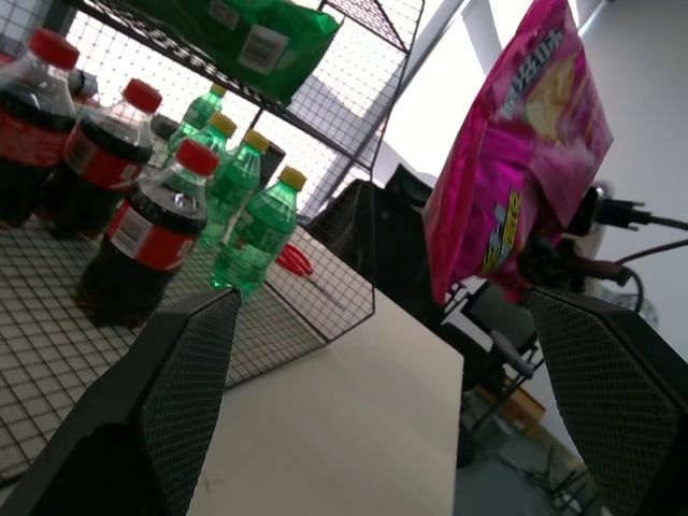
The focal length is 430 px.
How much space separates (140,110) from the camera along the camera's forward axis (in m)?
0.354

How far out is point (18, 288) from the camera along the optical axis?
309 millimetres

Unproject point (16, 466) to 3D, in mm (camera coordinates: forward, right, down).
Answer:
(213, -166, 104)

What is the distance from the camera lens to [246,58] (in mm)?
268

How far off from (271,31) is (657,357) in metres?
0.248

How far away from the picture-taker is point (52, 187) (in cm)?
36.0

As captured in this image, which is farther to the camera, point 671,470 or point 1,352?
point 1,352

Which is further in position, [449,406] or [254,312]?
[449,406]

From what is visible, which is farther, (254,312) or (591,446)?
(254,312)

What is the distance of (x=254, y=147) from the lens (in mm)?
515

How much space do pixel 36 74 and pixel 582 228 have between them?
0.421 m

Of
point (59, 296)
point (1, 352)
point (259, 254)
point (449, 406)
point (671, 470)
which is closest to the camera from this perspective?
point (671, 470)

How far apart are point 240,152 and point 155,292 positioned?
242 mm

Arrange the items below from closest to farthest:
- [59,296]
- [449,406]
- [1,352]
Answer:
[1,352], [59,296], [449,406]

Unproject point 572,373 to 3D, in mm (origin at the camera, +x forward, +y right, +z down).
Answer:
(83, 46, 22)

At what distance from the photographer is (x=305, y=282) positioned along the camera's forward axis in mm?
672

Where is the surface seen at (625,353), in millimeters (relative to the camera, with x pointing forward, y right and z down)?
(69, 47, 15)

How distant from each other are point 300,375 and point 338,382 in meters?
0.056

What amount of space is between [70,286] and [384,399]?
13.95 inches

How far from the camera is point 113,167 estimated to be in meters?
0.355

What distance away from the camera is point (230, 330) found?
0.095 metres

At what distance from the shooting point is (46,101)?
0.988 feet

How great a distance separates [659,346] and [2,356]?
327 mm
